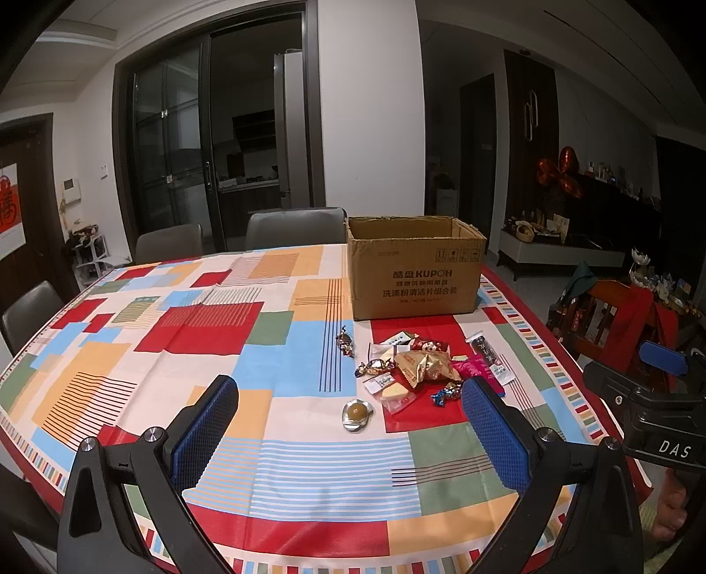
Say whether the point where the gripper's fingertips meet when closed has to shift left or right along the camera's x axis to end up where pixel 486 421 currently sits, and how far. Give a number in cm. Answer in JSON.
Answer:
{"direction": "right", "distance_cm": 5.1}

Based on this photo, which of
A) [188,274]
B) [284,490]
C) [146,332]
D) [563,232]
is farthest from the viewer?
[563,232]

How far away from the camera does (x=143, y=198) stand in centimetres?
150.1

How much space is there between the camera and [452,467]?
23.3cm

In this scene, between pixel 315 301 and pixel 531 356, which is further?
pixel 315 301

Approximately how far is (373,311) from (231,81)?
407.9 cm

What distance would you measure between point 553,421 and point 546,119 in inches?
115.37

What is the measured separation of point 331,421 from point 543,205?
2.948 meters

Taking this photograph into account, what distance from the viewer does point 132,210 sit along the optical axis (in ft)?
4.943

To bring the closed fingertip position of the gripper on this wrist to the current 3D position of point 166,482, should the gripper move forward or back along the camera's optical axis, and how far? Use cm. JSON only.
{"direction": "back", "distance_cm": 8.6}

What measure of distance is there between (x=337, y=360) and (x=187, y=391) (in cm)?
23.3

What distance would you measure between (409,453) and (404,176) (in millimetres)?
1511

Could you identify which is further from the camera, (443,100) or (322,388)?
(443,100)

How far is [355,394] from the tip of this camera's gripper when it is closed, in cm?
22.3

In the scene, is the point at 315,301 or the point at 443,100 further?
the point at 443,100

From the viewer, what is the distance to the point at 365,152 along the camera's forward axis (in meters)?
1.379

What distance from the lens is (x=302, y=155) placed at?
147.8 cm

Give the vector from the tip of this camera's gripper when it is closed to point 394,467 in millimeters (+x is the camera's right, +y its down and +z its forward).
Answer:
(46, 139, 111)

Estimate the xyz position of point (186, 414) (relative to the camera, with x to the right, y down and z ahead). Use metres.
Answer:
(-0.056, 0.039, 0.075)

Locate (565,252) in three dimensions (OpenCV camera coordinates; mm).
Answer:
(2138, -471, 2028)

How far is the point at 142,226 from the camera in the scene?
1605 mm

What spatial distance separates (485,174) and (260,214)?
276.6 cm

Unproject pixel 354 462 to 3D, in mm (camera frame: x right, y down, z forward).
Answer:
(5, 171, 250)

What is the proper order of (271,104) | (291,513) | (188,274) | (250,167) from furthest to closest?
(250,167)
(271,104)
(188,274)
(291,513)

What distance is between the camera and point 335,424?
296 mm

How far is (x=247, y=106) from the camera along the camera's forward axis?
278.9 centimetres

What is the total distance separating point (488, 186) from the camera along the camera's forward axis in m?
2.576
